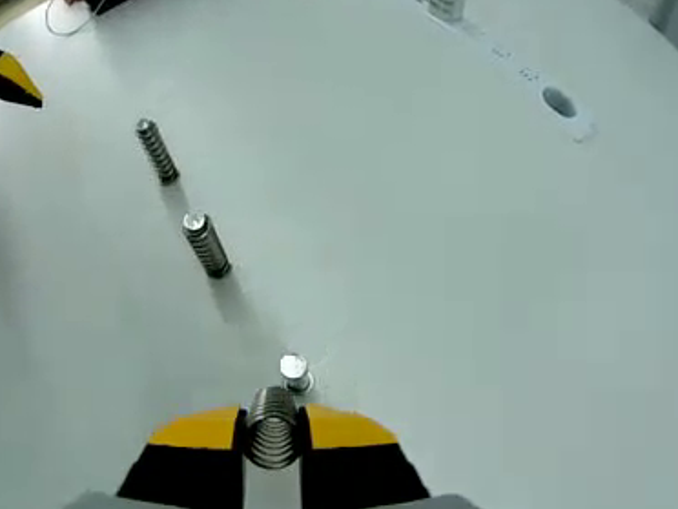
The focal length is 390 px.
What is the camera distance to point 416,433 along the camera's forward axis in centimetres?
19.4

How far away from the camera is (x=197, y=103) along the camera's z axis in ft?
0.97

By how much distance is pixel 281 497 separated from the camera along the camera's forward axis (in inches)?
6.85

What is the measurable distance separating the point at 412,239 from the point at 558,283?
0.11 meters

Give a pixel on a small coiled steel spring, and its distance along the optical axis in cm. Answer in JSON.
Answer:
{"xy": [270, 424], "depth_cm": 10.2}

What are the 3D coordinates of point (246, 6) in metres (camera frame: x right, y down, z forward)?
(-0.099, -0.293, 0.377)

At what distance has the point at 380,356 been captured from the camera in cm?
21.2

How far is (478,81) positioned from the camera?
0.32 metres

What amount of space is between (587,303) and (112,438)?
31.8 cm

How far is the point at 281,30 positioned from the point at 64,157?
253mm

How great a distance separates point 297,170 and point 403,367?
0.494ft

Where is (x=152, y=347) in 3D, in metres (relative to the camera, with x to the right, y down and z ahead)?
(-0.109, 0.057, 0.204)

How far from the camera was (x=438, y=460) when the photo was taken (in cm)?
18.7

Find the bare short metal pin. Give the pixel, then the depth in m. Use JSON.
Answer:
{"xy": [294, 371], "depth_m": 0.151}

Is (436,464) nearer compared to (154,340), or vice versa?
(436,464)

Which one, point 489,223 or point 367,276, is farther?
point 489,223

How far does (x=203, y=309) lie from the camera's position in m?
0.22

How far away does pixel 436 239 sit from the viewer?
247mm

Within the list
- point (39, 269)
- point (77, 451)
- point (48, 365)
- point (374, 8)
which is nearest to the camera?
point (77, 451)
